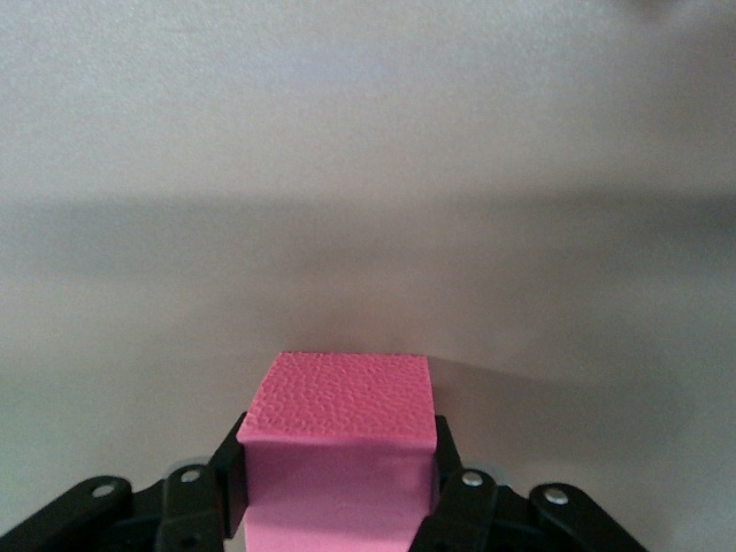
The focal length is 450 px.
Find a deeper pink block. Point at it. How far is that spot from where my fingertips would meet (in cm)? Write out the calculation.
Where the fingertips would meet: pixel (343, 449), depth ≈ 16.4 cm
Deeper pink block: pixel (338, 436), depth ≈ 12.9 cm
Forward = object depth - fingertip depth = 12.9 - 16.4 = -3.5 cm
Right of the fingertips ≈ 0.1 cm
Down from the fingertips ≈ -1.7 cm
Distance = √(forward² + right² + down²) = √((-3.5)² + 0.1² + (-1.7)²) = 3.9 cm
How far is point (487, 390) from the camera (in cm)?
18.2
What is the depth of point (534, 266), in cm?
16.3
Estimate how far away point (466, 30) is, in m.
0.138
